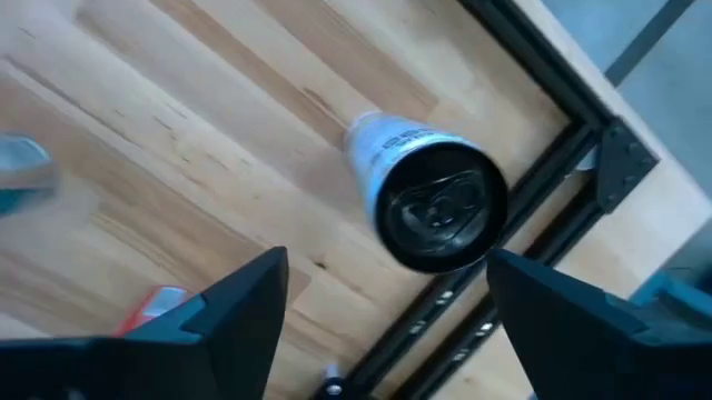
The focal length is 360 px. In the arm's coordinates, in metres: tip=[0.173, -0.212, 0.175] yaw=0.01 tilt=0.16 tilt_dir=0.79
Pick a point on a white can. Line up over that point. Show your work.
White can: pixel (428, 200)
Going straight down, the gripper lands at: (380, 229)
Gap right in the picture ≈ 0.019 m
Gap up in the picture ≈ 0.011 m
Picture right, in the arm's axes = (cos(yaw), sin(yaw)) = (cos(0.01), sin(0.01)) = (1.000, 0.010)
Picture up, in the arm's axes = (-sin(yaw), cos(yaw)) = (-0.010, 1.000)
Move = gap right × picture right + gap up × picture up = 0.019 × (1.000, 0.010) + 0.011 × (-0.010, 1.000) = (0.019, 0.011) m
Goal = tip + move = (0.173, -0.212) + (0.019, 0.011) = (0.192, -0.201) m
Distance to move = √(0.019² + 0.011²) = 0.022 m
Lined up before the move (within 0.02 m)? 0.022 ≥ 0.02, so no
